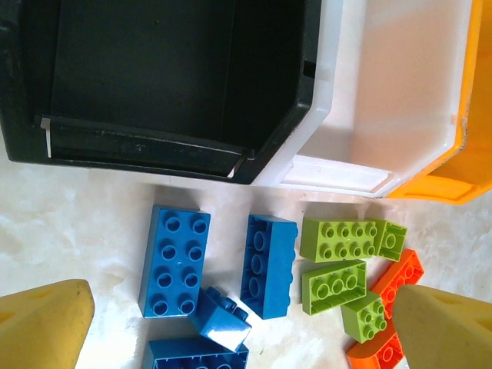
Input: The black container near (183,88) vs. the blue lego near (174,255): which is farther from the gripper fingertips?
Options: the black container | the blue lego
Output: the black container
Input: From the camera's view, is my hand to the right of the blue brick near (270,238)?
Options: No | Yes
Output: No
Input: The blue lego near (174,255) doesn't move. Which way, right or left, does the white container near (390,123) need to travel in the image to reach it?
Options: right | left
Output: left
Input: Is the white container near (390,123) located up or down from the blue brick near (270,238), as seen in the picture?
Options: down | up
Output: up
